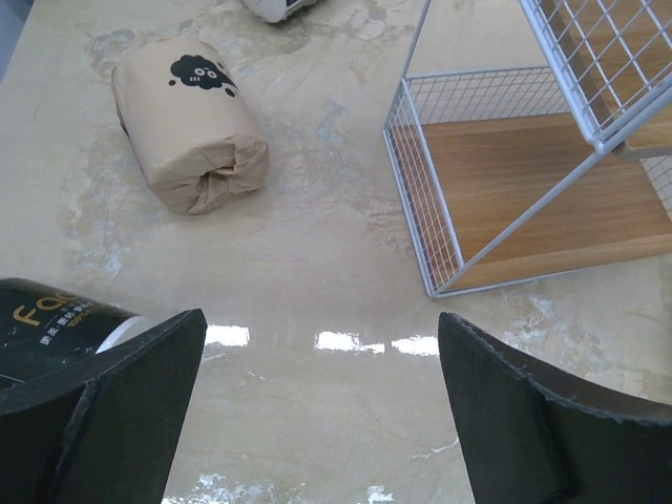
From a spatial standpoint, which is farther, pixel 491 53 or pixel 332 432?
pixel 491 53

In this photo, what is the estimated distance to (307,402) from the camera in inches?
13.74

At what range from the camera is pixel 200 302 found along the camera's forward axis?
14.47 inches

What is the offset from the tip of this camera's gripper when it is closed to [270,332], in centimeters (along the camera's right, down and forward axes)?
(-5.6, 4.4, 21.8)

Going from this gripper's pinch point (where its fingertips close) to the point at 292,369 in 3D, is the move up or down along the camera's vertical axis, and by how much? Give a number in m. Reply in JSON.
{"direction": "down", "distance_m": 0.075}

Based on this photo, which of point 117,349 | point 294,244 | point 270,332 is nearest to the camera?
point 117,349

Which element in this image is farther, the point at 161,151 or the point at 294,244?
the point at 294,244

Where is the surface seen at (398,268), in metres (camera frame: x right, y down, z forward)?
(0.055, 0.013, 0.402)

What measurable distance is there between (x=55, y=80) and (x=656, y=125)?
0.528 meters

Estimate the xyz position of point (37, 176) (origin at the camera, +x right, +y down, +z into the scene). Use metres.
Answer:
(-0.295, -0.076, 0.391)

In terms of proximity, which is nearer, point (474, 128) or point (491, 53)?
point (474, 128)

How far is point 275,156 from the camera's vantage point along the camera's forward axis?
43.0cm

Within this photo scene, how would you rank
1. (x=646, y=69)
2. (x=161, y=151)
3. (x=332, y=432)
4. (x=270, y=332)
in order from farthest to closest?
1. (x=270, y=332)
2. (x=332, y=432)
3. (x=161, y=151)
4. (x=646, y=69)

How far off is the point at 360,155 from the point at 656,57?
0.934 feet

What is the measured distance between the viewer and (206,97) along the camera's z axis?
32.9 centimetres

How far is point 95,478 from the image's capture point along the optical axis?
81 millimetres

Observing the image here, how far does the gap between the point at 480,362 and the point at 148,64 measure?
1.154ft

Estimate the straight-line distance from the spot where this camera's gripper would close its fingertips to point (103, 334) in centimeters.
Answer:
18.9

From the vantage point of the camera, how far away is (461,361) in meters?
0.122

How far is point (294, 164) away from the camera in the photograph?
1.410ft

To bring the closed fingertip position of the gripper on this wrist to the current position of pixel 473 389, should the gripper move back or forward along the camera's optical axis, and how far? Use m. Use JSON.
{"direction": "back", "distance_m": 0.035}

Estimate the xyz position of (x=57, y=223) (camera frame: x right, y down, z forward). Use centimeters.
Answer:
(-26.6, -3.0, 37.8)

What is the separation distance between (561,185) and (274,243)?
262 mm

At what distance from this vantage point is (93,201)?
15.33 inches

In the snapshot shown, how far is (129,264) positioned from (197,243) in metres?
0.063

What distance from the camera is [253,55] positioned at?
474 mm

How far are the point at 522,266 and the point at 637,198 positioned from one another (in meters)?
0.174
